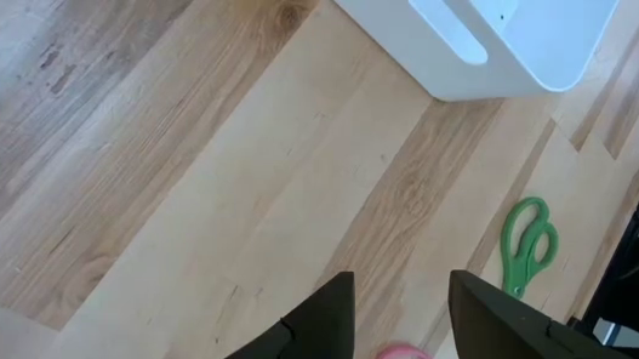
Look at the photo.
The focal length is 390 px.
Panning which way, right or left, would be sensible if you want the white bin @ x=484, y=61 centred in the shot?
1: left
2: right
2

Which side should I shove the white bin @ x=484, y=61 from, left or right, so it slides out of the frame across the closer side edge?
1: right
2: left
2

If air were blown at the green scissors from the outside inward toward the photo's middle, which way would the green scissors be pushed, left or right?
1: right
2: left
2

Which half of the photo, right or left, would you crop off to keep the green scissors?
1: left
2: right
1

